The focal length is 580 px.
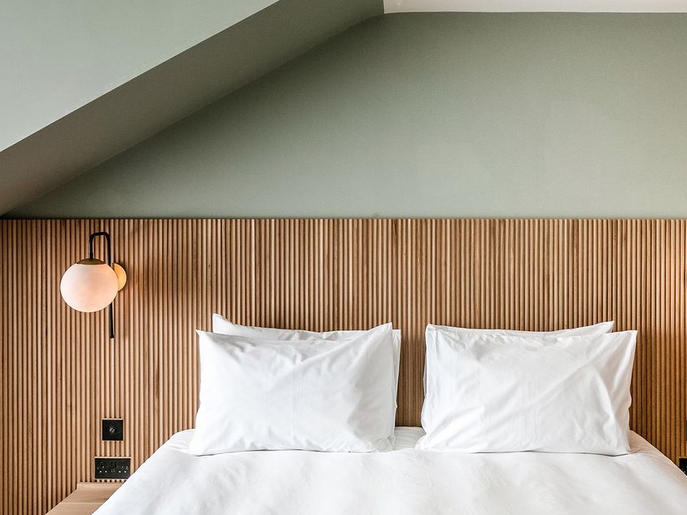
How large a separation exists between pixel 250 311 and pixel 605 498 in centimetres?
149

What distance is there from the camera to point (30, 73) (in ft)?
6.07

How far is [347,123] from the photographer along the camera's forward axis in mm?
2478

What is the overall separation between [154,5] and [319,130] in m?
0.83

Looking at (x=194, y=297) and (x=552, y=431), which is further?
(x=194, y=297)

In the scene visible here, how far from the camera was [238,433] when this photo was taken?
2.08 meters

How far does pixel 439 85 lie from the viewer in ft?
8.08

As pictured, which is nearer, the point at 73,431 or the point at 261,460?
the point at 261,460

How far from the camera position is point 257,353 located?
2.18m

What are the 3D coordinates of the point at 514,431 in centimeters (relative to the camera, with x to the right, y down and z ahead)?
(61, 62, 204)

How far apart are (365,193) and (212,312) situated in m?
0.82

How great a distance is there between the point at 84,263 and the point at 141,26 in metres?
0.92

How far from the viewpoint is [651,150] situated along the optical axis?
7.95 feet

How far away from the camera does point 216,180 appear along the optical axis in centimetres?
250

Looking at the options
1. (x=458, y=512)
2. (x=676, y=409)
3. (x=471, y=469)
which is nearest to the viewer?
(x=458, y=512)

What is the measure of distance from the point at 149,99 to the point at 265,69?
542mm

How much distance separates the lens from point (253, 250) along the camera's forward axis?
247 centimetres

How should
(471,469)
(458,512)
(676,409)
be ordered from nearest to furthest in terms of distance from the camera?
(458,512) < (471,469) < (676,409)

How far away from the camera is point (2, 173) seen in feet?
6.77

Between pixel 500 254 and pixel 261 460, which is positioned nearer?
pixel 261 460

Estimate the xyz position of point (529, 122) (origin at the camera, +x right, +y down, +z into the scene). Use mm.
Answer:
(796, -577, 2449)

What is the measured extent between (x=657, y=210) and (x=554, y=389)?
3.16 ft

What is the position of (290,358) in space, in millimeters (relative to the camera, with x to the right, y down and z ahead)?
(-195, 374, 2165)
